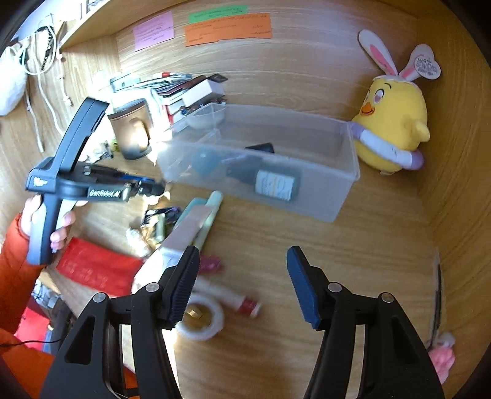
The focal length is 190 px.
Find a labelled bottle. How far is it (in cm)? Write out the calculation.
Location: (272, 184)
Edge pixels: (228, 166), (299, 188)
Size in pixels = sqrt((299 - 228)**2 + (188 - 166)**2) = 74 px
Real size ~ 8.2 cm
Distance = focal length * real size / size in pixels = 190 * 8.2 / 74 = 21.1 cm
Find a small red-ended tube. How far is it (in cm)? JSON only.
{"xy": [236, 302], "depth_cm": 14.1}
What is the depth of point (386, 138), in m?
0.206
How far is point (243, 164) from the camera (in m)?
0.203
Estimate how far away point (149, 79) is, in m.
0.414
